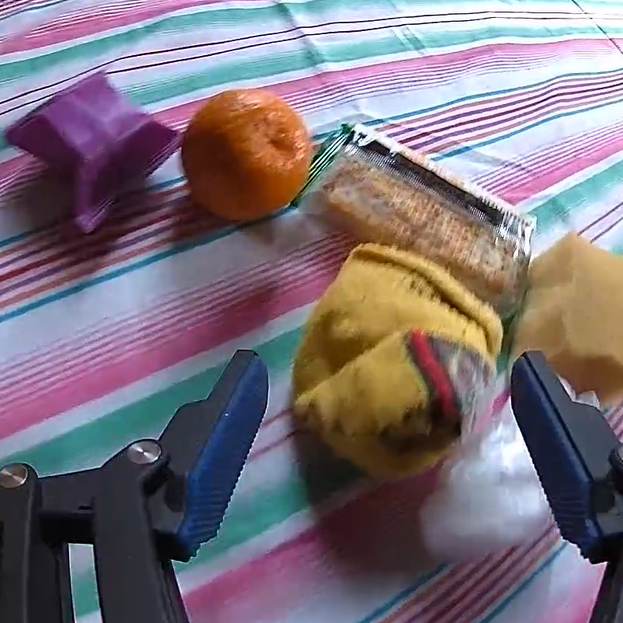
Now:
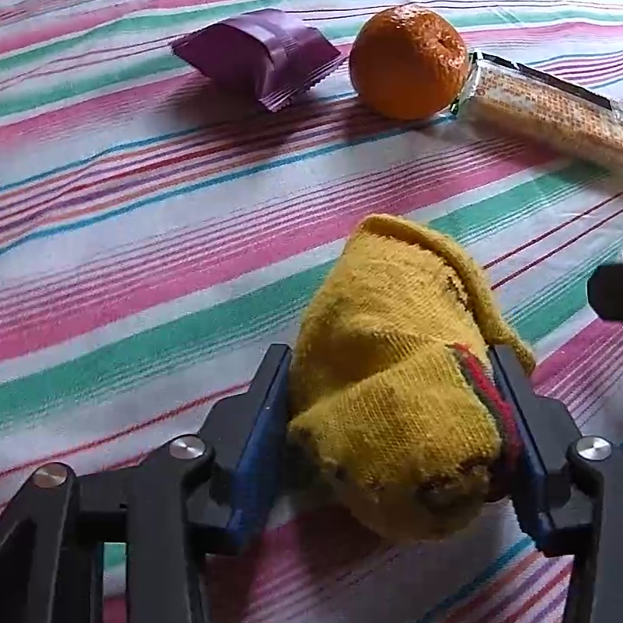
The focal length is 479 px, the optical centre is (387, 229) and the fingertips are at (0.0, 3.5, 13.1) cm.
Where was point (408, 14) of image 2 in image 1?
[238, 110]
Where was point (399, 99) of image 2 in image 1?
[230, 200]
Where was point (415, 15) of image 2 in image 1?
[245, 112]
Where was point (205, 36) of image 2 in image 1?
[30, 125]
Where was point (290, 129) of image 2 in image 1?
[121, 230]
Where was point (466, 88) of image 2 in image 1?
[316, 180]
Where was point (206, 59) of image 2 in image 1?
[38, 150]
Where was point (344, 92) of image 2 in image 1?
[181, 177]
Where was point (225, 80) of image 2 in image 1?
[62, 167]
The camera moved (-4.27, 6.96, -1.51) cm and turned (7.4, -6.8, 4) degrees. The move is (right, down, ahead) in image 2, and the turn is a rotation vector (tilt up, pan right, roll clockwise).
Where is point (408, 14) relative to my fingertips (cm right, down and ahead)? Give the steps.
Match in image 1: (238, 110)
Lens distortion: large, but it mostly cancels out here
Without the rotation = (238, 110) rotated by (-7.4, 6.8, -4) degrees = (296, 185)
Disparity in y = 185 − 14 = 171 px
Pixels from centre = 185 − 229 = -44 px
Depth = (focal length × move down − pixels from centre × move ahead) / disparity = (479 × 6.96 − (-44) × (-1.51)) / 171 = (3333.84 − 66.44) / 171 = 3267.4 / 171 = 19.1 cm
Right of the camera ≈ 0.9 cm
Down from the camera ≈ -9.3 cm
From the fingertips = (right, down, depth) − fingertips = (0.9, -9.3, 19.1) − (0.0, 3.5, 13.1) = (0.9, -12.8, 6.0) cm
Between the fingers? no
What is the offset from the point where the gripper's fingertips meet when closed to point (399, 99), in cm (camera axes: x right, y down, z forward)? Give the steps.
Match in image 1: (230, 200)
Lens distortion: small
Without the rotation = (230, 200) rotated by (-7.4, 6.8, -4) degrees = (291, 271)
Disparity in y = 271 − 99 = 172 px
Pixels from centre = 271 − 229 = 42 px
Depth = (focal length × move down − pixels from centre × move ahead) / disparity = (479 × 6.96 − 42 × (-1.51)) / 172 = (3333.84 − (-63.42)) / 172 = 3397.26 / 172 = 19.8 cm
Right of the camera ≈ 0.5 cm
Down from the camera ≈ -5.5 cm
From the fingertips = (right, down, depth) − fingertips = (0.5, -5.5, 19.8) − (0.0, 3.5, 13.1) = (0.5, -9.0, 6.7) cm
Between the fingers? no
